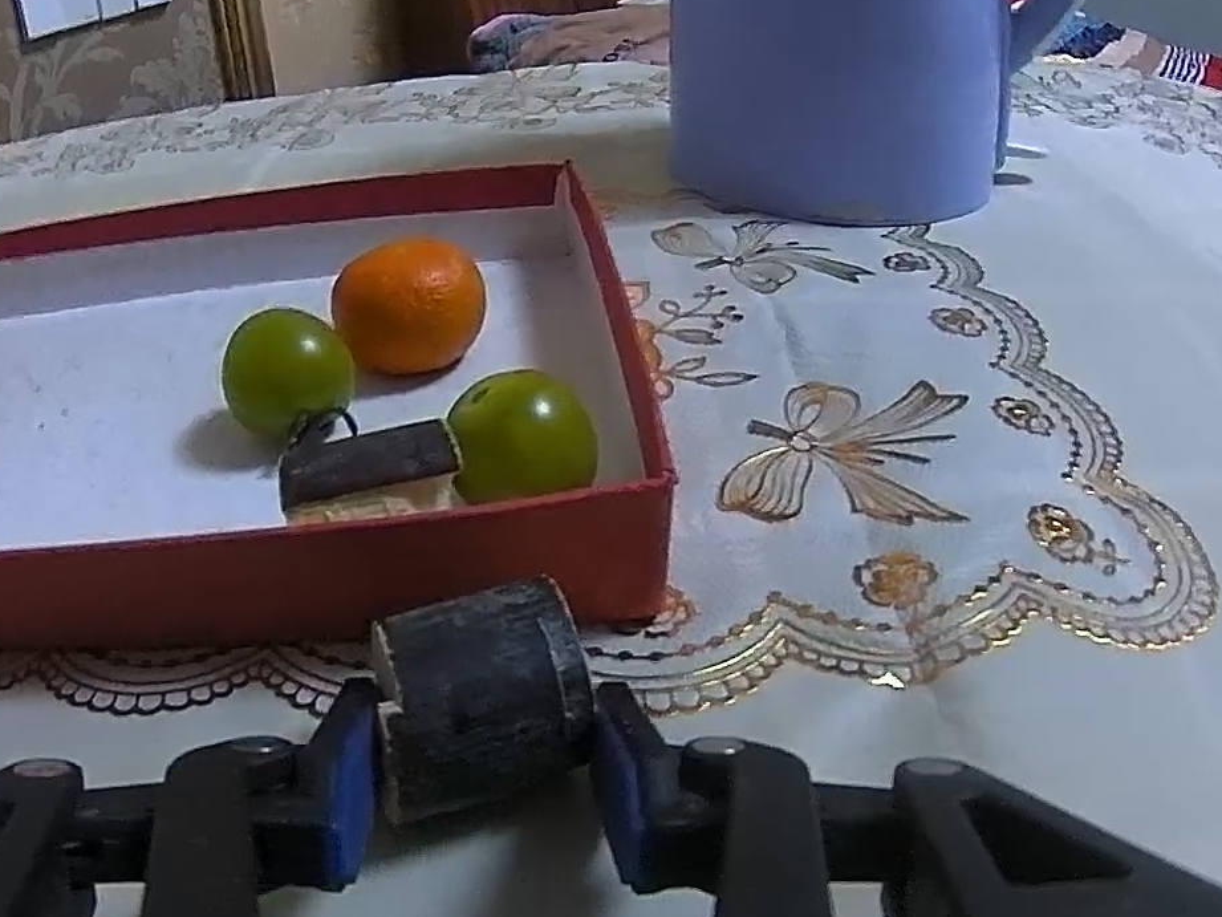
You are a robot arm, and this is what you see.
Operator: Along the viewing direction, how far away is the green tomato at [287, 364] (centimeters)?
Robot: The green tomato at [287, 364] appears at a camera distance of 24.2 cm.
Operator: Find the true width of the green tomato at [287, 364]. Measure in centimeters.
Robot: Edge to edge, the green tomato at [287, 364] spans 3.4 cm.
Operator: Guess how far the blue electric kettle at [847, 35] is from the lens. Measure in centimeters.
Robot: Along the camera's viewing axis, the blue electric kettle at [847, 35] is 33.3 cm out.
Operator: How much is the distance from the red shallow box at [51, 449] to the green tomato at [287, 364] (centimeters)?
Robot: In the real scene, the red shallow box at [51, 449] and the green tomato at [287, 364] are separated by 8.5 cm, point to point.
